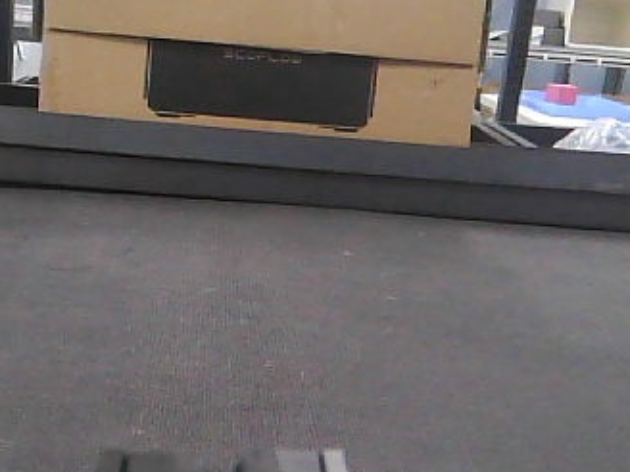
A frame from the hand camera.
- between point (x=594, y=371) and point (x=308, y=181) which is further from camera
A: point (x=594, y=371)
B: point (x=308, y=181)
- B
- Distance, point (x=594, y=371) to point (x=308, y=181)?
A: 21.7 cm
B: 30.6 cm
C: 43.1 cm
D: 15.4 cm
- C
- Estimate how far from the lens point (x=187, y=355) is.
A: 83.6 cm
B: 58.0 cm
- B
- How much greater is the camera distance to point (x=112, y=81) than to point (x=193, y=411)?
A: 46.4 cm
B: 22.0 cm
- A
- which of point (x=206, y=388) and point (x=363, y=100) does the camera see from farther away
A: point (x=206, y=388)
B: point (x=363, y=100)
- B
